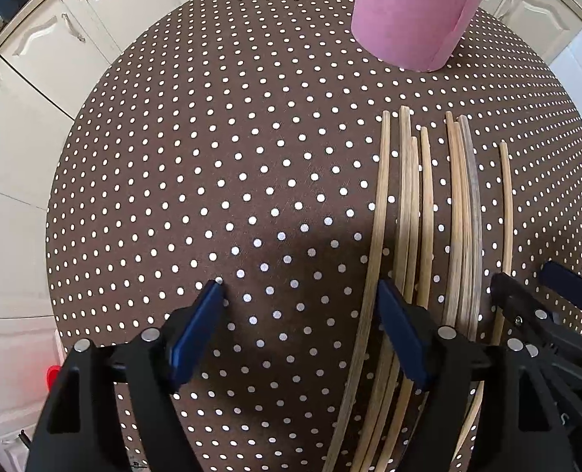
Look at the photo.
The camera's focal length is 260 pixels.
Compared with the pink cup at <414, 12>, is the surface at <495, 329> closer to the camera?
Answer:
no
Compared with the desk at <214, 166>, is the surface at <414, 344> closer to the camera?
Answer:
yes
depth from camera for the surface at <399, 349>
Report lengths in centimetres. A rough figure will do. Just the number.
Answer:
8
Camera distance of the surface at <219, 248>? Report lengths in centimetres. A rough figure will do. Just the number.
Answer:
13
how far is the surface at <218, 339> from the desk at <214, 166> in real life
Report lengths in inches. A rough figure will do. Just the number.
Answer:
4
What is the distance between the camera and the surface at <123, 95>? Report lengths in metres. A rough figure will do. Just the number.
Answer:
0.14
